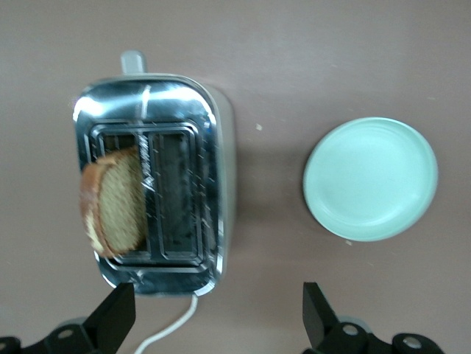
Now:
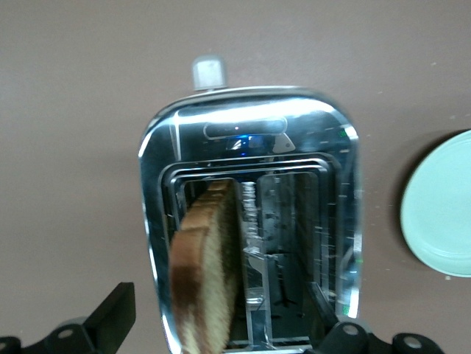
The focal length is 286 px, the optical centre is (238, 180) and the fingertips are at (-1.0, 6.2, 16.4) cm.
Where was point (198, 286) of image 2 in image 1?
[97, 194]
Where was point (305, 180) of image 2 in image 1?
[182, 138]
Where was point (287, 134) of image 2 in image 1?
[166, 105]
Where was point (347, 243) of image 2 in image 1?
[210, 183]
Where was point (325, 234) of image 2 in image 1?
[195, 176]
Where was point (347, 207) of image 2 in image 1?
[209, 159]
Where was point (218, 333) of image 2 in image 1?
[120, 236]
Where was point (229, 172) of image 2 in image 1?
[131, 129]
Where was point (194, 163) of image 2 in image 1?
[108, 122]
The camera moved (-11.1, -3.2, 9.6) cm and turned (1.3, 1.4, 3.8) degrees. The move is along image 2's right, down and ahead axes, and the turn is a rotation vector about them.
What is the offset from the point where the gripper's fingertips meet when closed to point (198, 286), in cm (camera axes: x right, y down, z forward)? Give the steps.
Same point in image 1: (97, 194)
Lens distortion: small
Without the rotation = (97, 194) rotated by (-1.3, -1.4, -3.8) degrees = (89, 210)
Parallax in x = 89 - 198 = -109 px
Pixels from centre = 89 - 238 = -149 px
Depth = (focal length * move right - pixels from centre * move ahead) / parallax = (286 * (-11.1) - (-149) * 9.6) / (-109) = (-3174.6 - (-1430.4)) / (-109) = -1744.2 / (-109) = 16.0 cm
Right of the camera = (x - centre x) * depth / focal length = (198 - 238) * 16.0 / 286 = -2.2 cm
Down from the camera = (y - centre y) * depth / focal length = (286 - 180) * 16.0 / 286 = 5.9 cm
From the fingertips = (right, down, depth) - fingertips = (-2.2, 5.9, 16.0) - (-1.0, 6.2, 16.4) = (-1.2, -0.3, -0.4) cm
Would the fingertips close on that exact spot? yes
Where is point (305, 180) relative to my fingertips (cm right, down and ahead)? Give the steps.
Same point in image 1: (182, 138)
Lens distortion: small
Without the rotation = (182, 138) rotated by (-1.3, -1.4, -3.8) degrees = (172, 148)
Parallax in x = 172 - 305 = -133 px
Pixels from centre = 172 - 238 = -66 px
Depth = (focal length * move right - pixels from centre * move ahead) / parallax = (286 * (-11.1) - (-66) * 9.6) / (-133) = (-3174.6 - (-633.6)) / (-133) = -2541 / (-133) = 19.1 cm
Right of the camera = (x - centre x) * depth / focal length = (305 - 238) * 19.1 / 286 = 4.5 cm
Down from the camera = (y - centre y) * depth / focal length = (180 - 180) * 19.1 / 286 = 0.0 cm
From the fingertips = (right, down, depth) - fingertips = (4.5, 0.0, 19.1) - (-1.0, 6.2, 16.4) = (5.5, -6.2, 2.7) cm
Would the fingertips close on that exact spot? no
